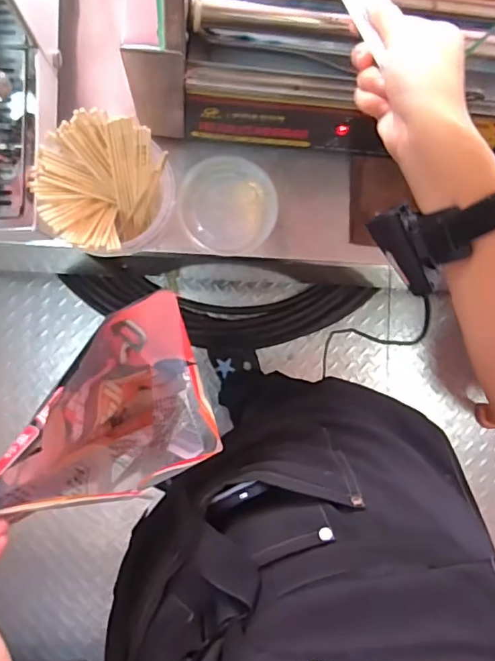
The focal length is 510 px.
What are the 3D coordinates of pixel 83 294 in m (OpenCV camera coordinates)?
(-0.426, -0.094, 1.316)

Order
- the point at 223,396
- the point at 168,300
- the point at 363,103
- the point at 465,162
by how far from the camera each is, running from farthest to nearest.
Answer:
the point at 223,396 > the point at 168,300 > the point at 363,103 > the point at 465,162

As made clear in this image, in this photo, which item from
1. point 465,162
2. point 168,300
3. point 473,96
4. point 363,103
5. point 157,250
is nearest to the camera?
point 465,162

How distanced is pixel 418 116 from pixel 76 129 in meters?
0.293

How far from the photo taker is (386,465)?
0.473m

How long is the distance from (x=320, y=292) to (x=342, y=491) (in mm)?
978

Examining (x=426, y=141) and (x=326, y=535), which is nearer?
(x=426, y=141)

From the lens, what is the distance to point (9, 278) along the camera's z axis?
1.301 m

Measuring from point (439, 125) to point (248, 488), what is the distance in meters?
0.303

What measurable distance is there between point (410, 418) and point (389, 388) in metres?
0.835

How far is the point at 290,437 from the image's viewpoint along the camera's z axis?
0.574 metres

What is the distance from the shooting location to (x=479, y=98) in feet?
1.576

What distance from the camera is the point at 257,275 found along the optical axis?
1382 mm

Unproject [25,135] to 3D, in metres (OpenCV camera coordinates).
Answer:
(-0.216, -0.190, 0.479)

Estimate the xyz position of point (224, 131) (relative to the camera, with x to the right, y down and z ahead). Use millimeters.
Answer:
(-26, -226, 562)

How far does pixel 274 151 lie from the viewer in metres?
0.623

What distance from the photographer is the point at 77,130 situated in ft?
1.458

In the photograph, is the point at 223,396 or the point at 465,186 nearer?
the point at 465,186

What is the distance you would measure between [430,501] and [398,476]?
31mm

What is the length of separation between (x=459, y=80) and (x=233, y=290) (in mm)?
1061

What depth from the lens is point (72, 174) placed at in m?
0.466

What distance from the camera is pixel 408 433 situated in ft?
1.912
